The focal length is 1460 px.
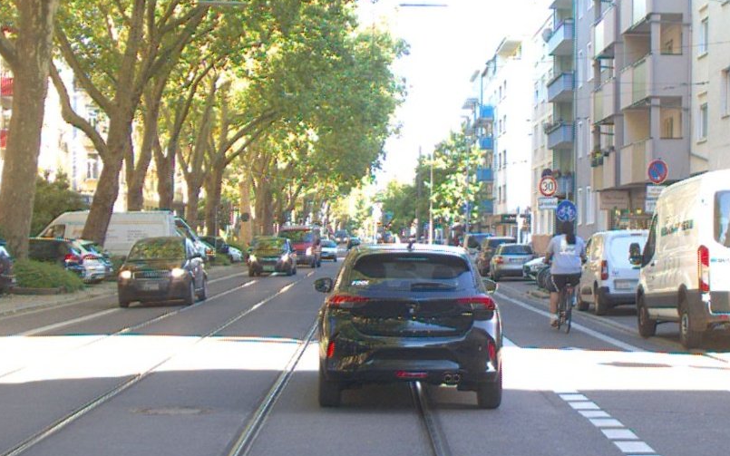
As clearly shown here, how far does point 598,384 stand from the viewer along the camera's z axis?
15.8m

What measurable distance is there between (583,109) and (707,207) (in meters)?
55.0

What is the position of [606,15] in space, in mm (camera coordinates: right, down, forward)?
(9961, -8341, 60110)

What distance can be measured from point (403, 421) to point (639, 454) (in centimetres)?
230

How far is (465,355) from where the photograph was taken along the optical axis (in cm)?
1269

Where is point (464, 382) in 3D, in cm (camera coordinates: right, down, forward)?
(88, 129, 1281)

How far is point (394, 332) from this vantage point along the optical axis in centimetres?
1273

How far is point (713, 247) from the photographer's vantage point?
2085 cm

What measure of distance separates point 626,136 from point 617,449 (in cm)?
4620

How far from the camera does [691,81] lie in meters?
50.7

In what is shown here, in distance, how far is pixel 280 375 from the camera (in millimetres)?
16535

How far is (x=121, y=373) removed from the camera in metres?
16.6

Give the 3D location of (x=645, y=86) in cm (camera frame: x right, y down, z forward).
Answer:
(991, -478, 5133)

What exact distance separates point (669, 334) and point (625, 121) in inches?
1262

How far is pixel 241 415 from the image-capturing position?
41.8ft

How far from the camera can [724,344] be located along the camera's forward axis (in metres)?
22.4
